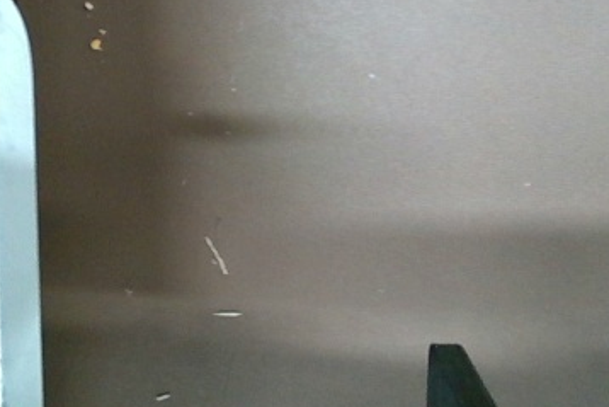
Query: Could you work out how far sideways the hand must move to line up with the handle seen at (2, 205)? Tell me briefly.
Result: Around 0.038 metres left.
